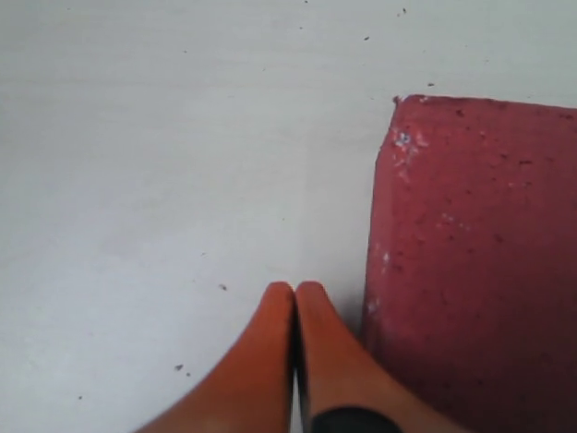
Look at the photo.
Taking depth into account, the spot at pixel (30, 425) and the spot at pixel (237, 372) are 4.2 inches apart.
Out of the spot at pixel (30, 425) and the spot at pixel (222, 36), closest to the camera is the spot at pixel (30, 425).
The camera's distance to the spot at pixel (214, 139) comes out to 6.8 inches.
The spot at pixel (35, 341) lies at a distance from the spot at pixel (214, 139) of about 3.6 inches.
